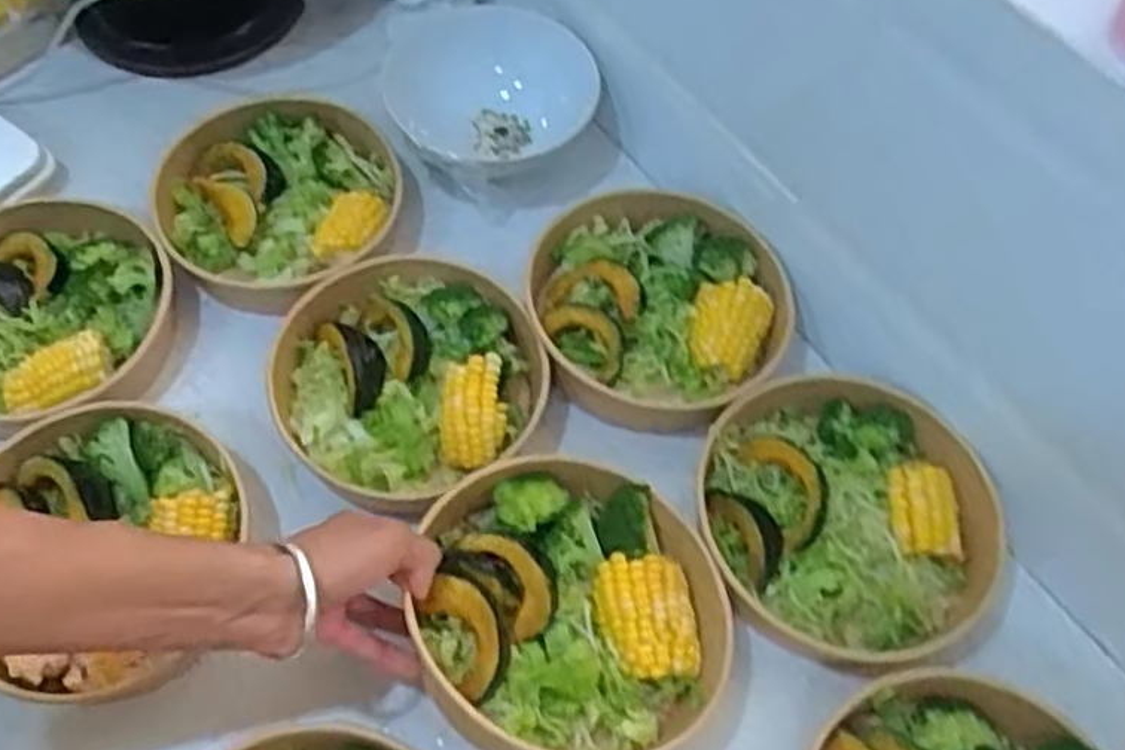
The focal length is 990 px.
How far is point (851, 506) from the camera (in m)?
0.58
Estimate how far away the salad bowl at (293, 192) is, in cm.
73.6
